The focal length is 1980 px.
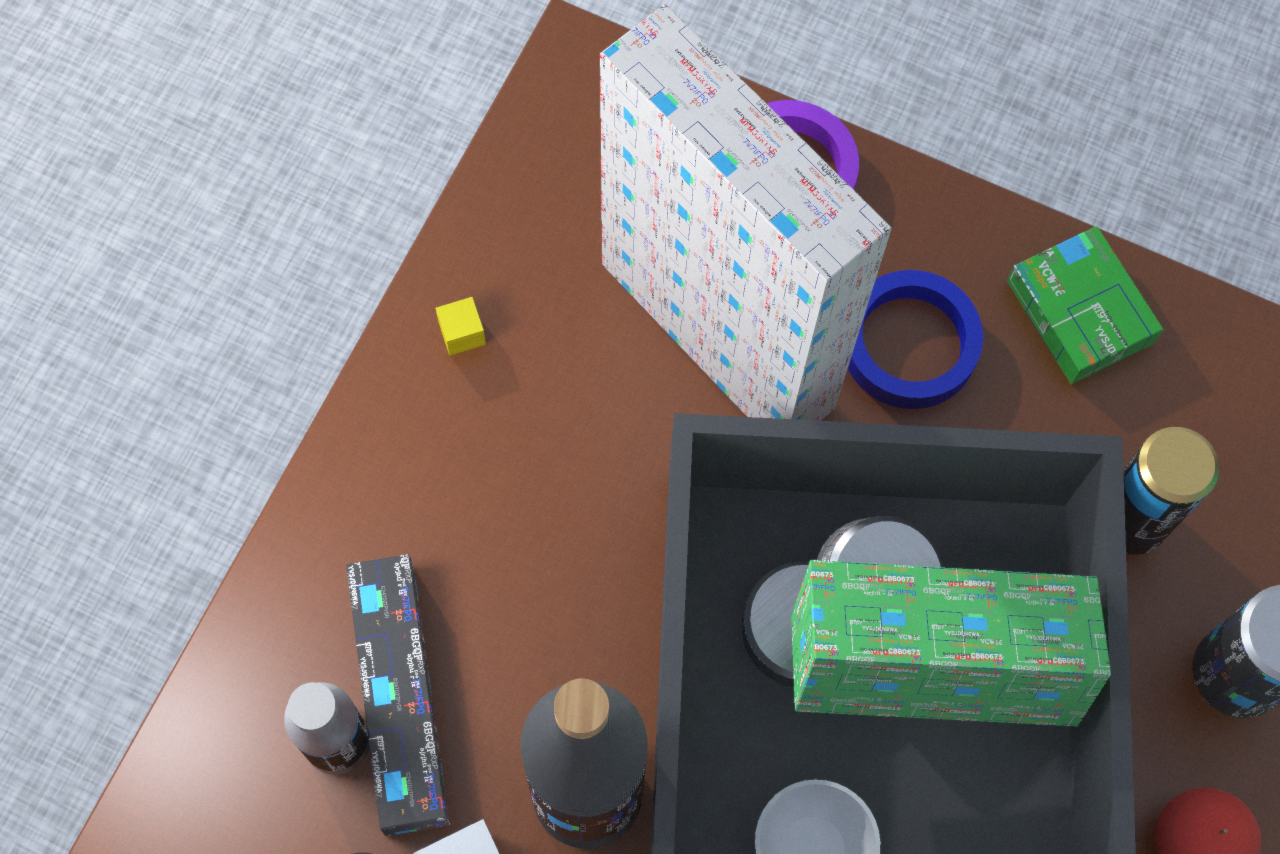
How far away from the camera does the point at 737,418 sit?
1.323 meters

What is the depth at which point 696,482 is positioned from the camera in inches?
55.96

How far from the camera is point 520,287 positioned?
4.865ft

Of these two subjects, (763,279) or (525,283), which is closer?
(763,279)

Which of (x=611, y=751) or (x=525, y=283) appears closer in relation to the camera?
(x=611, y=751)

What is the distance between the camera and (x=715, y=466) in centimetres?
138.5

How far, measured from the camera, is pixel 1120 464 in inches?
51.82

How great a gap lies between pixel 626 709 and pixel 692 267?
12.43 inches

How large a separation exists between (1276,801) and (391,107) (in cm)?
141.4

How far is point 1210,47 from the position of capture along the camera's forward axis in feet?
7.962

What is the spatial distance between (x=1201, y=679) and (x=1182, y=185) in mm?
1126

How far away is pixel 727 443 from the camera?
133.7 cm

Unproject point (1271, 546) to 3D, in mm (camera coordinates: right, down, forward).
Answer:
(454, 86, 1424)

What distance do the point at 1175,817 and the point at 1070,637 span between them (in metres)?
0.163

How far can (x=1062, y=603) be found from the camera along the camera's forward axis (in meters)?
1.260

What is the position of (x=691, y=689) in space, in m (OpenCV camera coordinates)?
(0.036, 0.183, 1.380)

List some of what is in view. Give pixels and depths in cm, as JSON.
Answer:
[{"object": "box", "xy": [1084, 305], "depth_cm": 145.2}]

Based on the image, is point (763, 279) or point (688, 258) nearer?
point (763, 279)
